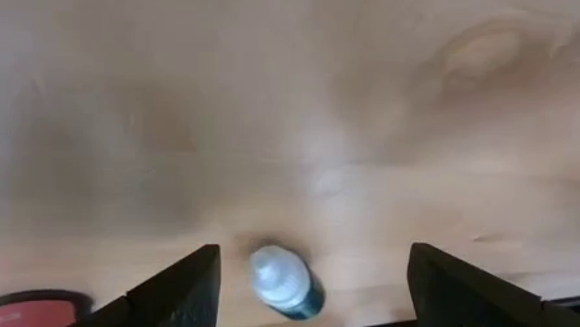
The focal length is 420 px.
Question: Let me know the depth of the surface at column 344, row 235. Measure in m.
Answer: 0.141

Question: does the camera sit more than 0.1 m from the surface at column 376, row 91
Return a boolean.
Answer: false

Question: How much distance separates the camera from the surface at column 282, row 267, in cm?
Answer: 12.5

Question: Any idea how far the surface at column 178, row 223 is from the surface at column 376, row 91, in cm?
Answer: 5.9

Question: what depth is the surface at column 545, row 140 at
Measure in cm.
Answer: 11.8

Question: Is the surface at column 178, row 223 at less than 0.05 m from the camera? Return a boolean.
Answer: false

